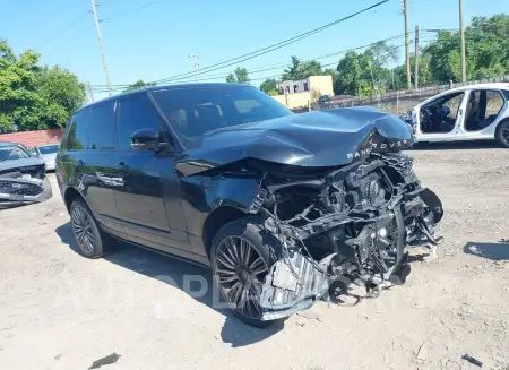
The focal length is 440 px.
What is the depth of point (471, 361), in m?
2.738
